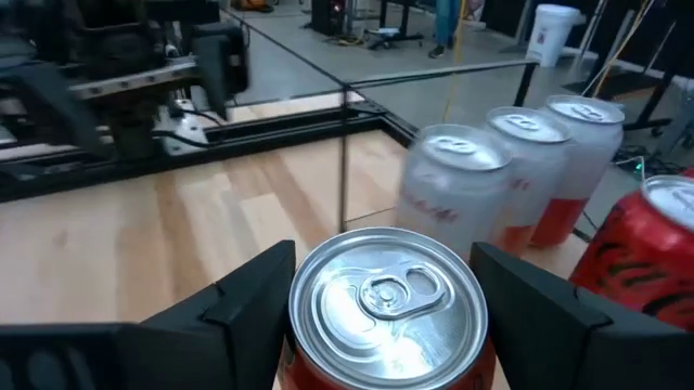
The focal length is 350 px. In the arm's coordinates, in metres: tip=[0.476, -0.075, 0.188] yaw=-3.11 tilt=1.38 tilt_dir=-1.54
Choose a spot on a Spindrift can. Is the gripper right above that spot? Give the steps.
Spindrift can: at (534, 134)
Going straight down, the gripper lands at: (384, 256)
Gap right in the picture ≈ 0.111 m
Gap up in the picture ≈ 0.138 m
Picture right, in the arm's axes = (cos(yaw), sin(yaw)) = (cos(-3.11), sin(-3.11)) = (-1.000, -0.032)
Picture up, in the arm's axes = (-sin(yaw), cos(yaw)) = (0.032, -1.000)
Move = gap right × picture right + gap up × picture up = 0.111 × (-1.000, -0.032) + 0.138 × (0.032, -1.000) = (-0.107, -0.142) m
New position = tip + move = (0.476, -0.075) + (-0.107, -0.142) = (0.369, -0.217) m
Length of the move = √((-0.107)² + (-0.142)²) = 0.178 m
Lined up (within 0.02 m)? 0.178 ≥ 0.02, so no
